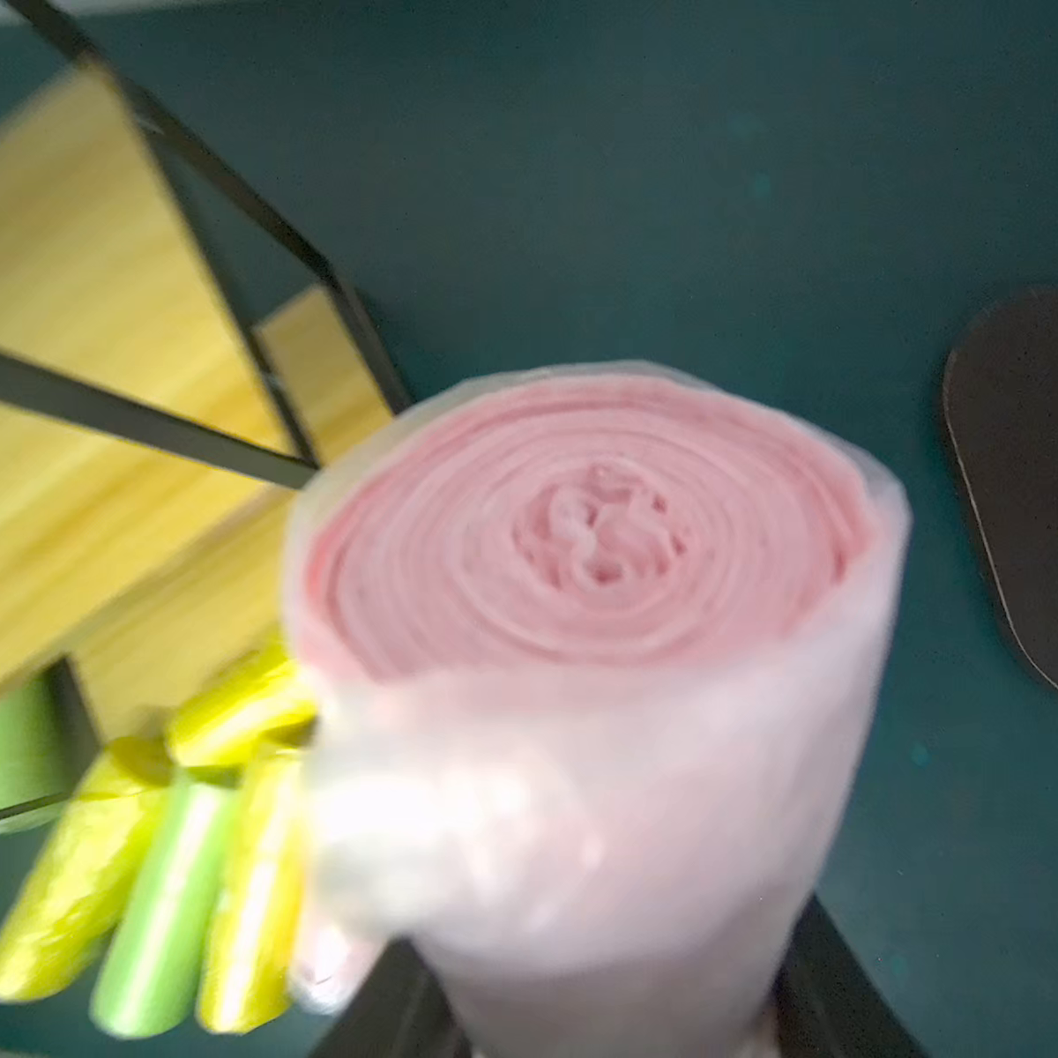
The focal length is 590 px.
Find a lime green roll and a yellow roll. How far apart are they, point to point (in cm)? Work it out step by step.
Lime green roll: pixel (148, 979), depth ≈ 33.5 cm
Yellow roll: pixel (71, 897), depth ≈ 34.0 cm
Difference in the image plane ≈ 6.2 cm
Depth difference = 34.0 - 33.5 = 0.5 cm
Distance = √(difference in the image plane² + depth difference²) = √(6.2² + 0.5²) = 6.2 cm
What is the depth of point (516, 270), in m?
0.408
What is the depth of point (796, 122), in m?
0.394
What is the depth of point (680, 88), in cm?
40.9
